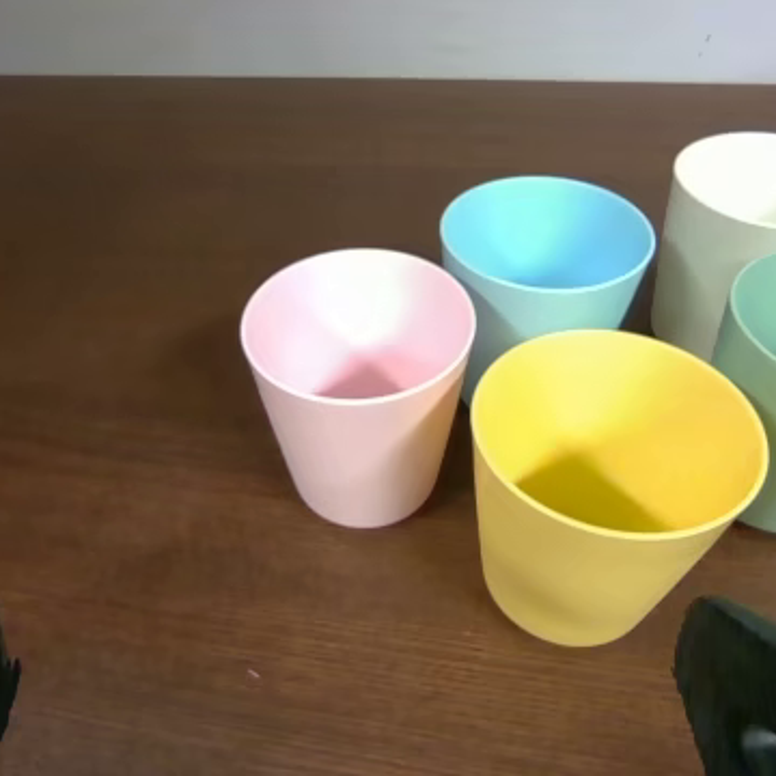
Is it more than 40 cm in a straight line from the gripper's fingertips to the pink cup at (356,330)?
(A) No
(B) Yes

(A)

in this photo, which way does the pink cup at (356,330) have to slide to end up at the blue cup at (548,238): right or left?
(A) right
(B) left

(A)

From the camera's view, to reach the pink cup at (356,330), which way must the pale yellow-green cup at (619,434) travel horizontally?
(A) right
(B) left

(B)

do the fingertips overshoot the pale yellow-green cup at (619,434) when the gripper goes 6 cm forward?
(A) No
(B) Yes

(A)

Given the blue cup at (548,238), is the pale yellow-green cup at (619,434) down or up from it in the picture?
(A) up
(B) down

(B)

